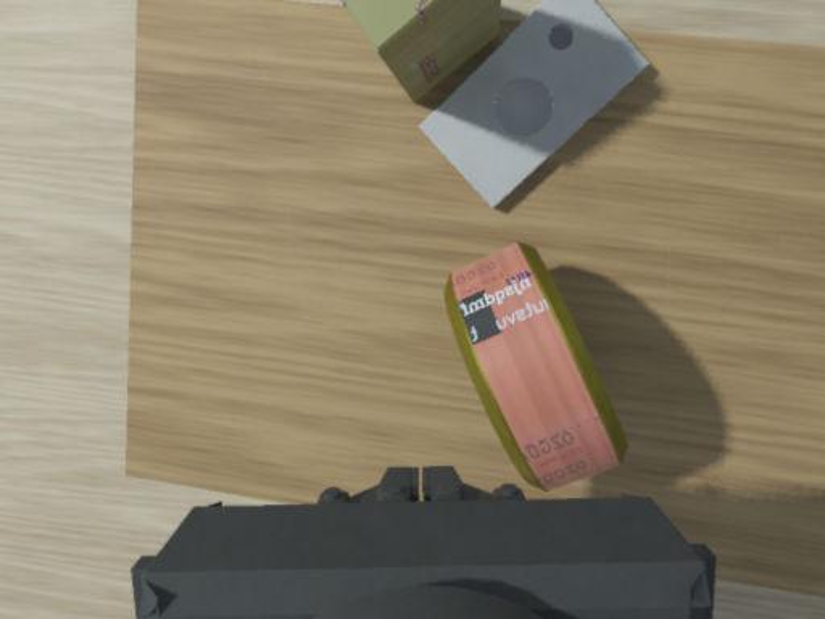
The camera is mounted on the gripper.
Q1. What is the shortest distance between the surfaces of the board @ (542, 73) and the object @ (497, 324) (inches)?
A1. 0.9 in

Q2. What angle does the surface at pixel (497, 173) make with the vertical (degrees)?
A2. 90 degrees

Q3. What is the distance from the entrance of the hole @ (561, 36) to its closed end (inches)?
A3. 0.2 in

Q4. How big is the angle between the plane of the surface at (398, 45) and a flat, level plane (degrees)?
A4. 89 degrees

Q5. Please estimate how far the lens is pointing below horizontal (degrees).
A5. 78 degrees

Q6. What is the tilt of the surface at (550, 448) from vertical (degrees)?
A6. 69 degrees

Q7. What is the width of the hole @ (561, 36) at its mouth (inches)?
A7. 0.4 in

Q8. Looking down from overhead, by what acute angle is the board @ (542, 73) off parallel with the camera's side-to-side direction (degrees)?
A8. 43 degrees

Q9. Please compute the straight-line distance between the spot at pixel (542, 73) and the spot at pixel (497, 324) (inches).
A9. 4.4 in

